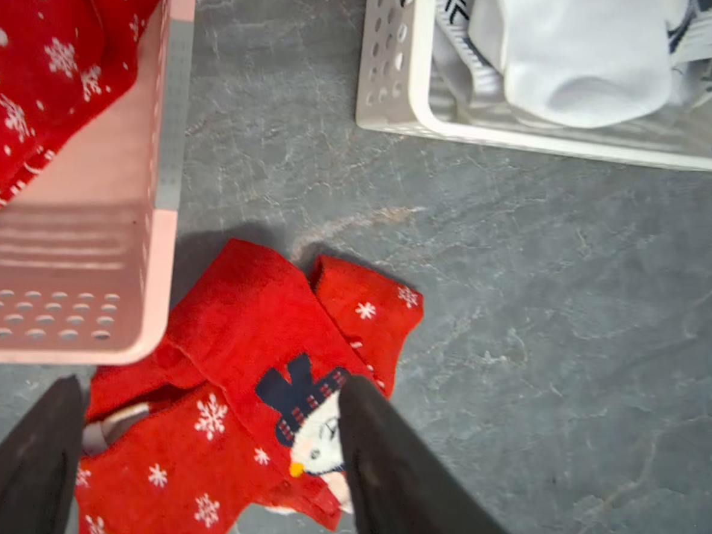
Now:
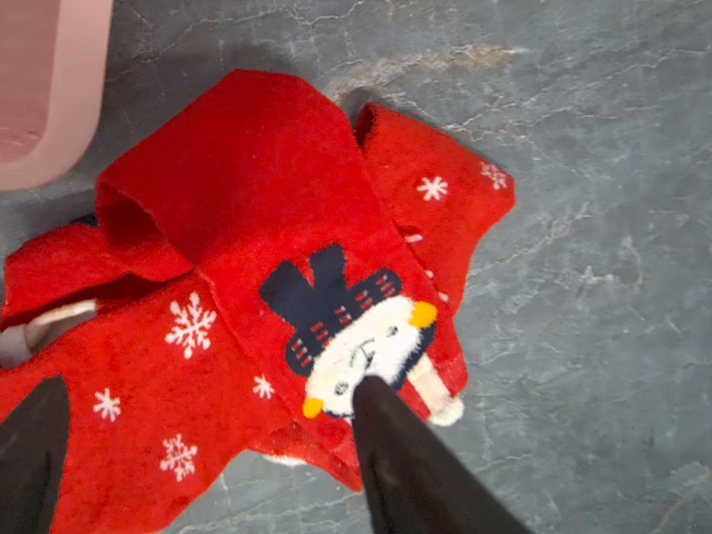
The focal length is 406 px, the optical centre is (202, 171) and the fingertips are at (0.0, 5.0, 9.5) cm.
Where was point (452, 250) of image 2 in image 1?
[383, 350]
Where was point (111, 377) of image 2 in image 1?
[160, 456]
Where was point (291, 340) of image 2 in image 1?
[278, 421]
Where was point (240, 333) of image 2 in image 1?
[243, 419]
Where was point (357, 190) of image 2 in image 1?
[314, 318]
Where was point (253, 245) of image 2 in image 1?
[249, 359]
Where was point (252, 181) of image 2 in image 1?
[246, 318]
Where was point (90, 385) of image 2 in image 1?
[146, 462]
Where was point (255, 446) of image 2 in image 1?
[258, 500]
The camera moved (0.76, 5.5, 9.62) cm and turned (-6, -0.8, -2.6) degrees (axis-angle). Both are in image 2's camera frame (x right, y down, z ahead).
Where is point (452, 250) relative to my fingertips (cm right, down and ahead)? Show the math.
Match in image 1: (383, 350)
Lens distortion: small
With the camera's turn undone = (383, 350) rotated by (6, 0.8, 2.6) degrees = (375, 310)
Shift in x = 375 - 452 = -77 px
Pixels from centre = 375 - 202 = 173 px
Depth = (focal length · move right - pixels from centre · move ahead) / shift = (406 · 0.76 - 173 · 9.62) / (-77) = (308.56 - 1664.26) / (-77) = -1355.7 / (-77) = 17.6 cm
Right of the camera ≈ 10.9 cm
Down from the camera ≈ 3.2 cm
Offset = (right, down, depth) - fingertips = (10.9, 3.2, 17.6) - (0.0, 5.0, 9.5) = (10.9, -1.8, 8.1) cm
Would the fingertips close on that exact spot? no
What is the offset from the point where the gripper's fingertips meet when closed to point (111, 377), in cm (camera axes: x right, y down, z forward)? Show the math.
Match in image 1: (160, 456)
Lens distortion: small
With the camera's turn undone = (160, 456) rotated by (6, 0.8, 2.6) degrees = (157, 394)
Shift in x = 157 - 111 = 46 px
Pixels from centre = 157 - 202 = -45 px
Depth = (focal length · move right - pixels from centre · move ahead) / shift = (406 · 0.76 - (-45) · 9.62) / 46 = (308.56 - (-432.9)) / 46 = 741.46 / 46 = 16.1 cm
Right of the camera ≈ -3.6 cm
Down from the camera ≈ 7.7 cm
Offset = (right, down, depth) - fingertips = (-3.6, 7.7, 16.1) - (0.0, 5.0, 9.5) = (-3.6, 2.7, 6.6) cm
Would the fingertips close on that exact spot? no
